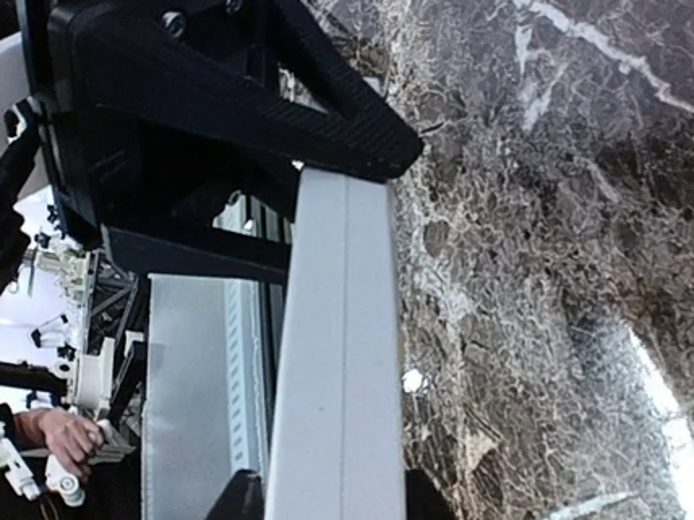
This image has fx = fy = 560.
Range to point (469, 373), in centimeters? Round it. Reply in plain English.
Measured from the camera, point (469, 373) is 19 centimeters away.
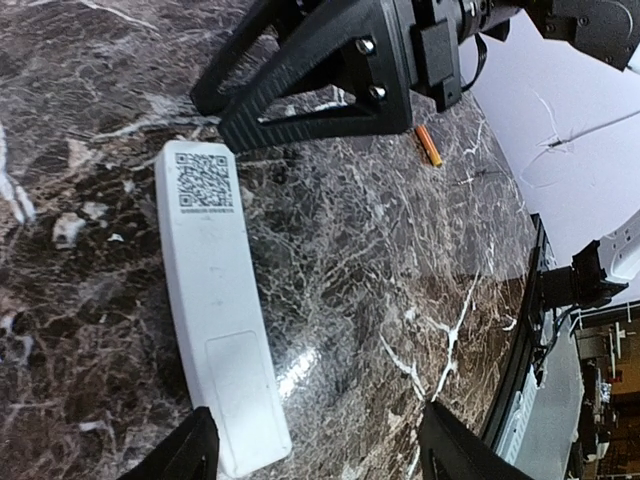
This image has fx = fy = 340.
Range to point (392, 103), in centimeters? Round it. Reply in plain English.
Measured from the camera, point (392, 103) is 13 centimeters away.
